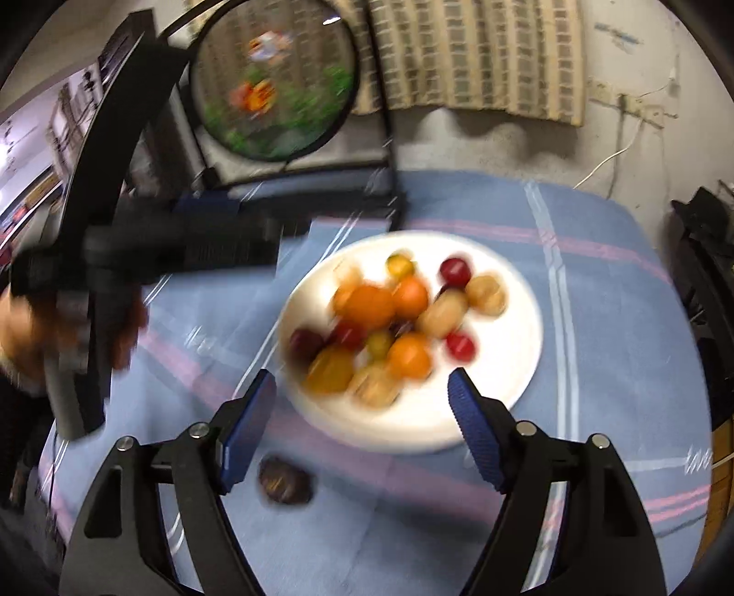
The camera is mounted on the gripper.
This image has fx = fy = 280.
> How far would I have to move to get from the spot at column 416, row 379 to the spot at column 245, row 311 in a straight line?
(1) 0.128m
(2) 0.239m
(2) 0.239m
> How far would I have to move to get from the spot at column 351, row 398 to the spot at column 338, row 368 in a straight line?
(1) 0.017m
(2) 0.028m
(2) 0.028m
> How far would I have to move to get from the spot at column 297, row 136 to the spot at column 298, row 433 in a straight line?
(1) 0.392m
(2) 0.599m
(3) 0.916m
(1) 0.392m
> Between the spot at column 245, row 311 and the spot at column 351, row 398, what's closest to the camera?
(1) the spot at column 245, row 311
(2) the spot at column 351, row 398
(2) the spot at column 351, row 398
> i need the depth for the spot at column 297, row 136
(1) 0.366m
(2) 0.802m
(1) 0.366m
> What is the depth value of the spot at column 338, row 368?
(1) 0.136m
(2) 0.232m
(2) 0.232m
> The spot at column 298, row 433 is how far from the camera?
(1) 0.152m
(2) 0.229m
(2) 0.229m
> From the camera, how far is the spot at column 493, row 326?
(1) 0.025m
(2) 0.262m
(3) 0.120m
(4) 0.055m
(2) 0.262m
